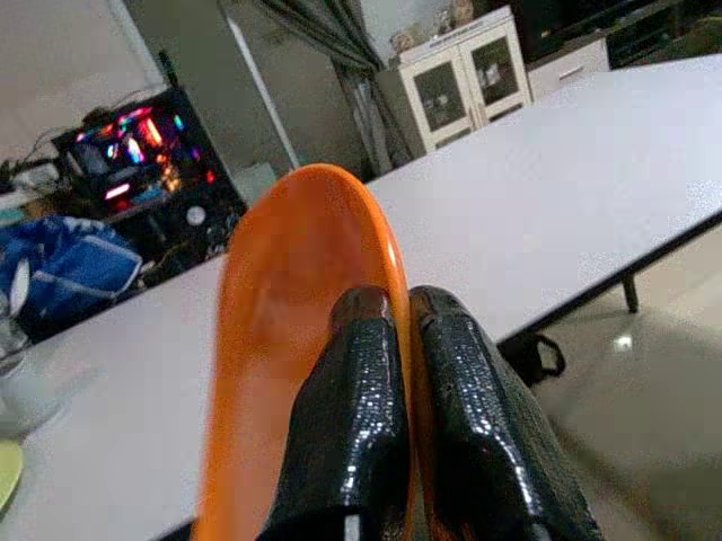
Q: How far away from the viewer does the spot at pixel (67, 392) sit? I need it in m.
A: 0.610 meters
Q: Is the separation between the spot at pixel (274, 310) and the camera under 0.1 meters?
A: no
